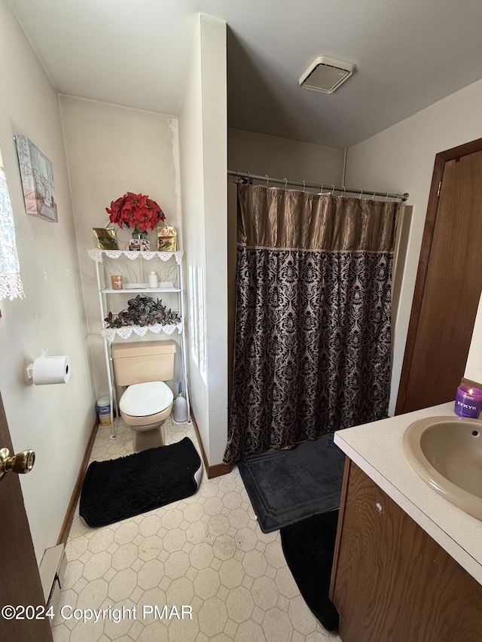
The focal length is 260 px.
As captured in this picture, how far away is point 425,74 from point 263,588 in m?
2.83

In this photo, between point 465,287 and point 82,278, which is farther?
point 82,278

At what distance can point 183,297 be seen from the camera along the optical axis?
7.18 feet

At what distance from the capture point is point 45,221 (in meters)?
1.41

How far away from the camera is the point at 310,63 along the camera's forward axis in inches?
56.4

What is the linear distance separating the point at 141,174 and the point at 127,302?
1026 mm

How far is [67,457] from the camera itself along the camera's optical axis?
147 centimetres

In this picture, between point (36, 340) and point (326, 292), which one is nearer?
point (36, 340)

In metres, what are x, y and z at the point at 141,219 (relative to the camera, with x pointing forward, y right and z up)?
(1.93, -0.74, 0.76)

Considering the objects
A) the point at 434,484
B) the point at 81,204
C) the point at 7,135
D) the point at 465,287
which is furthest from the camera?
the point at 81,204

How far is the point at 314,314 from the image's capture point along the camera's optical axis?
1796 millimetres

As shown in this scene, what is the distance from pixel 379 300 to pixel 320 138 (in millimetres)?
1524

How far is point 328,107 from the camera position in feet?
5.97

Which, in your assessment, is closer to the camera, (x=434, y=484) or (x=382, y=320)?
(x=434, y=484)

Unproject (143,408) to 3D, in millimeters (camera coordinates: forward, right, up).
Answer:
(1796, -676, -606)

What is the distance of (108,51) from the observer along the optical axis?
1396 mm

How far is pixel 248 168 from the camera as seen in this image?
7.37ft

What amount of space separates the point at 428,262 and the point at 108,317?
2.41 m

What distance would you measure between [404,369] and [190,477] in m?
1.79

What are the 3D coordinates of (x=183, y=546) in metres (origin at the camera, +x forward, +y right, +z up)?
(1.33, -0.30, -1.16)

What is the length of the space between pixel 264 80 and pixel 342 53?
0.45m

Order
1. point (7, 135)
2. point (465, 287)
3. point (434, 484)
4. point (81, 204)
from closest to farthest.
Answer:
point (434, 484) → point (7, 135) → point (465, 287) → point (81, 204)

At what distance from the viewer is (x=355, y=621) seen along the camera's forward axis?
0.92 m
